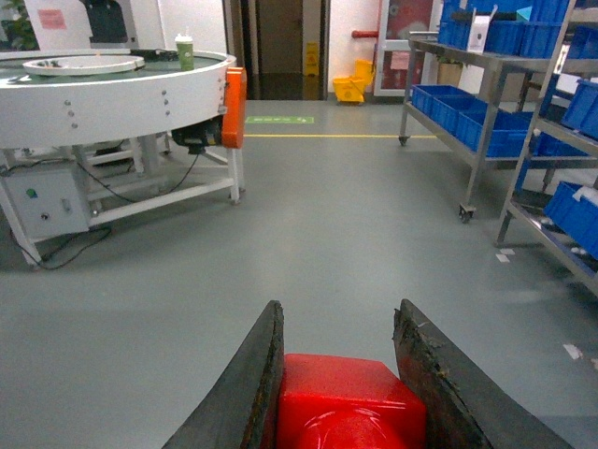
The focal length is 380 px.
The point at (450, 134) is at a depth of 2.46 metres.
The point at (341, 385) is at a depth of 0.08 metres.
The point at (60, 177) is at a depth of 1.66 metres.
